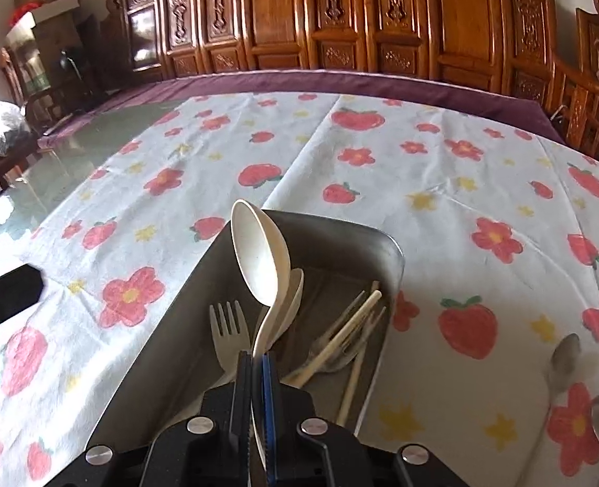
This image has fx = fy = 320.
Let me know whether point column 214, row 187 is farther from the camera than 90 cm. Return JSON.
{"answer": false}
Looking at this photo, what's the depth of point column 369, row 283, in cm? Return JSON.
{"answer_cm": 23.4}
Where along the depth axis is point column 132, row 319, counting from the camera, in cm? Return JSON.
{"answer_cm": 23.7}
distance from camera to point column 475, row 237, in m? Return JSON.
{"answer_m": 0.271}
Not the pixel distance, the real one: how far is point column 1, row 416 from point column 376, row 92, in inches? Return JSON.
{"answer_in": 40.9}
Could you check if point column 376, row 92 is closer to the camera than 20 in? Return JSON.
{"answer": false}
